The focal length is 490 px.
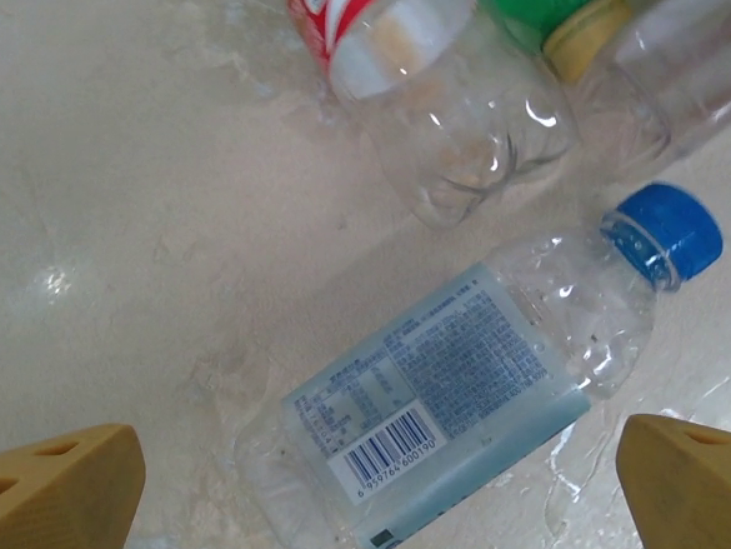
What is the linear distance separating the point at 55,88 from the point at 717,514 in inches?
11.00

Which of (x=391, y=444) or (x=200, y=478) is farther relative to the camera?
(x=200, y=478)

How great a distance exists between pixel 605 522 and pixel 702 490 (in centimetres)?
13.0

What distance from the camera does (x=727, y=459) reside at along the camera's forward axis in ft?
0.231

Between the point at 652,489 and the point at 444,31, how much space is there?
0.129 metres

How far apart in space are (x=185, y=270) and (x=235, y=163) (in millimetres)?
51

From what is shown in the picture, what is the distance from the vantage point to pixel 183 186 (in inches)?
8.40

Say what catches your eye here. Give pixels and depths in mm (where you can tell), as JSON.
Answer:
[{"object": "red-labelled clear bottle", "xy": [414, 79]}, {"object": "pale blue label", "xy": [451, 403], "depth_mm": 137}]

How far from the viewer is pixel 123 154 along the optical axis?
21.9 cm

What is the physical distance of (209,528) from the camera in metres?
0.202

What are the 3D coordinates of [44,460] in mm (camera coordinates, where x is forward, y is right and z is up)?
(77, -51, -29)

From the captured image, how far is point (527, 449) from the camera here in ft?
0.448

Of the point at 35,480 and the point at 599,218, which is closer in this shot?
the point at 35,480

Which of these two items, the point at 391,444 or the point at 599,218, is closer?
the point at 391,444

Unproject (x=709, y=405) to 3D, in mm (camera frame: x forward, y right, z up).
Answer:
(176, 126, -48)

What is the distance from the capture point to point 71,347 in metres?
0.216

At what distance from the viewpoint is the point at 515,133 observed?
14.5cm

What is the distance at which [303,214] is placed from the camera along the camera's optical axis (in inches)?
8.04
